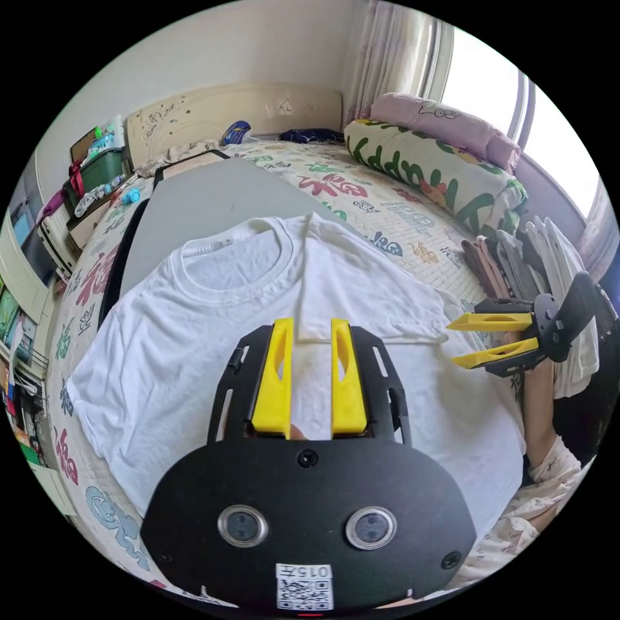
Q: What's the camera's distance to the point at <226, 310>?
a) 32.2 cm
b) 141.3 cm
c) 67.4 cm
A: a
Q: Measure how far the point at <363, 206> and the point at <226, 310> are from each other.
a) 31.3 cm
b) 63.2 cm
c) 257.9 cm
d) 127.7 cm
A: b
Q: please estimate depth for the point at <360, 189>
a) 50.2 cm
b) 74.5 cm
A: b
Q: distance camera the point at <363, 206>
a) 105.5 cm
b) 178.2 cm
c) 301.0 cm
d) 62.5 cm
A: d
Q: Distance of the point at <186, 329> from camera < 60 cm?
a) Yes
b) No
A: a
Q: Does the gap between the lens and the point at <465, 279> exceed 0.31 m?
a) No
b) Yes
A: b
